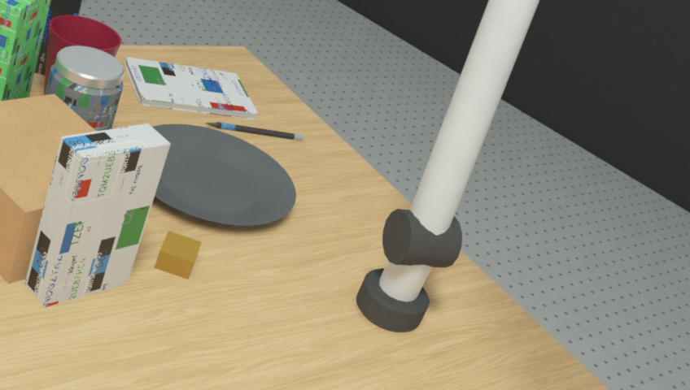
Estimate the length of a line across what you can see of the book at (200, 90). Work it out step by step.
Real size ≈ 17.5 cm
Edge pixels: (131, 80), (249, 97)
Size in pixels = √((249 - 131)² + (97 - 80)²) = 119 px
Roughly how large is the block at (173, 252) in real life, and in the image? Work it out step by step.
Real size ≈ 3.9 cm
Edge pixels: (160, 248), (195, 260)
Size in pixels = √((195 - 160)² + (260 - 248)²) = 37 px
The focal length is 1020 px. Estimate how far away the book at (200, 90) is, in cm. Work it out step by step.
Distance from the camera = focal length × real size / size in pixels = 1020 × 17.5 / 119 = 150.0 cm
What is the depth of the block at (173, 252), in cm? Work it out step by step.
Distance from the camera = focal length × real size / size in pixels = 1020 × 3.9 / 37 = 107.5 cm
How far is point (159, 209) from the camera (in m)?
1.189
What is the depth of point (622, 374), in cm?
273.3
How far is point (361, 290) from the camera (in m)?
1.156
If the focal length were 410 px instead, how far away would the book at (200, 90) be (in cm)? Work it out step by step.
Distance from the camera = focal length × real size / size in pixels = 410 × 17.5 / 119 = 60.3 cm
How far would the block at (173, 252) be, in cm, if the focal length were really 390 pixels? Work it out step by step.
Distance from the camera = focal length × real size / size in pixels = 390 × 3.9 / 37 = 41.1 cm
